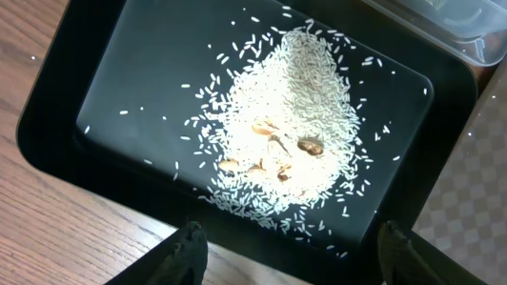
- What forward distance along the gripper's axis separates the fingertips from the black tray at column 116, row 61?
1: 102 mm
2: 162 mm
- 2
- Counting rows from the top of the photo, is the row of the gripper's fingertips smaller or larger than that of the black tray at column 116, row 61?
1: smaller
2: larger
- 2
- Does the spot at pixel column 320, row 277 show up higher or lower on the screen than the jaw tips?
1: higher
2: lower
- 2
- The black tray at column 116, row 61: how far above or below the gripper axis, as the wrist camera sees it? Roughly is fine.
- 15 mm up
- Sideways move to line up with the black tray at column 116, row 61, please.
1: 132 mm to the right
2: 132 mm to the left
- 2
